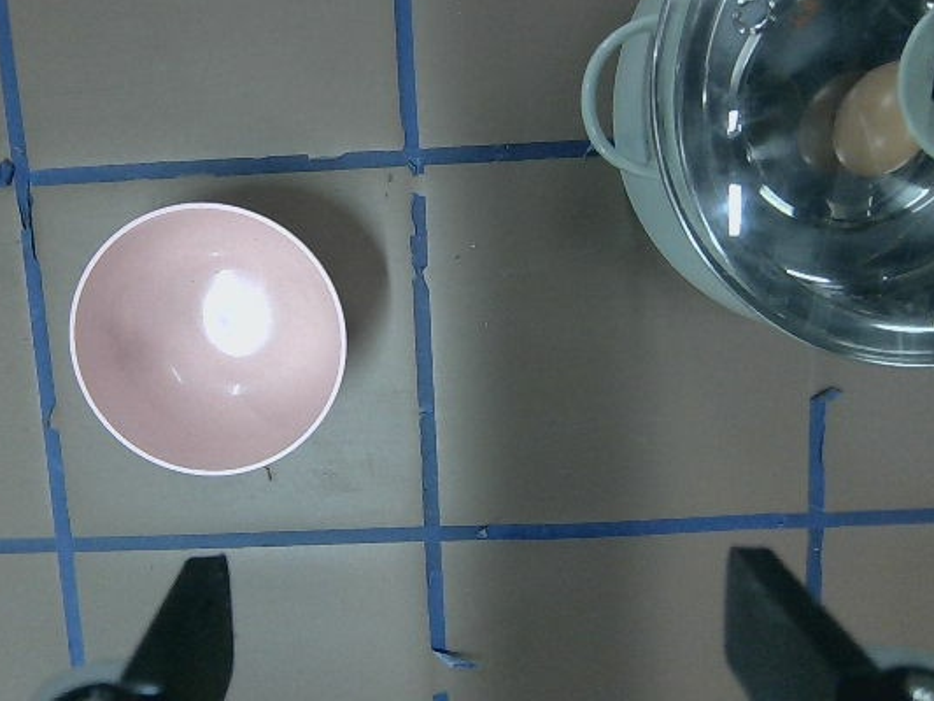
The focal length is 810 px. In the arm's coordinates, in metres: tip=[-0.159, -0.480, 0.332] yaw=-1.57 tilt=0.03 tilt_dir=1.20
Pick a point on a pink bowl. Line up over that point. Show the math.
Pink bowl: at (207, 332)
Going straight down, the gripper lands at: (452, 321)
Error right in the image ≈ -0.150 m
Error up in the image ≈ -0.003 m
Image right, in the arm's axes = (cos(yaw), sin(yaw)) = (cos(-1.57), sin(-1.57)) = (0.001, -1.000)
Image up, in the arm's axes = (-sin(yaw), cos(yaw)) = (1.000, 0.001)
Move = error right · image right + error up · image up = -0.150 · (0.001, -1.000) + (-0.003) · (1.000, 0.001) = (-0.003, 0.150) m
Target = tip + move = (-0.159, -0.480) + (-0.003, 0.150) = (-0.162, -0.330) m
Length of the move = √((-0.003)² + 0.150²) = 0.150 m
Lined up before the move (within 0.02 m)? 0.150 ≥ 0.02, so no
